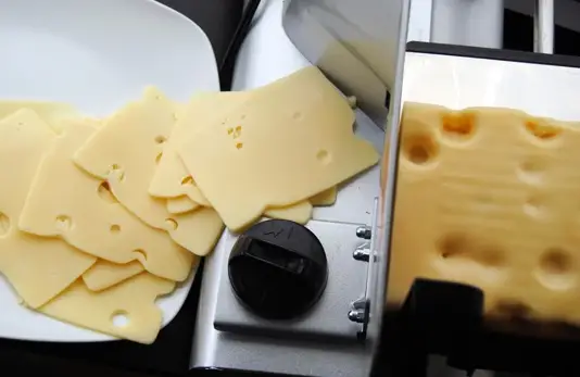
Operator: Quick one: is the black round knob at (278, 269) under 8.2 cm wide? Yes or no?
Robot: yes
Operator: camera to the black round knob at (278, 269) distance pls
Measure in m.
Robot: around 0.591 m
